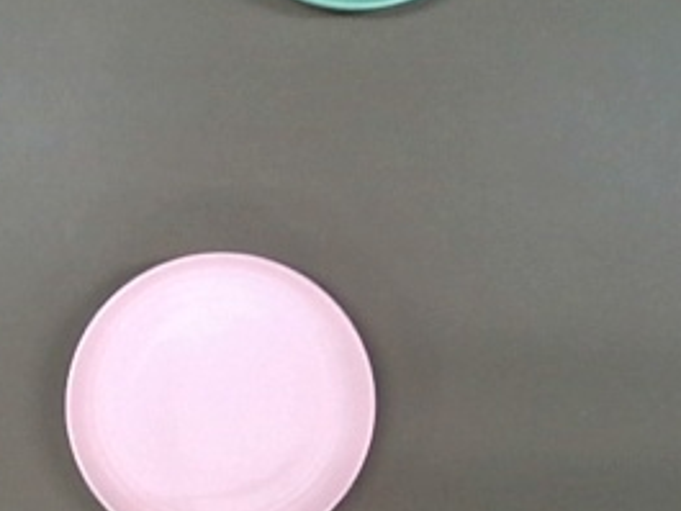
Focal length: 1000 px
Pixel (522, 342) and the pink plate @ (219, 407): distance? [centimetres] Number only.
20.6
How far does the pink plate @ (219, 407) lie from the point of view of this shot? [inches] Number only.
25.6
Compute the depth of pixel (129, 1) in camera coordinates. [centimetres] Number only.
63.8
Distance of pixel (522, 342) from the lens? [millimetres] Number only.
681
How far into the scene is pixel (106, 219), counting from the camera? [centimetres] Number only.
64.2
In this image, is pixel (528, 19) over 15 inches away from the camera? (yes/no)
yes
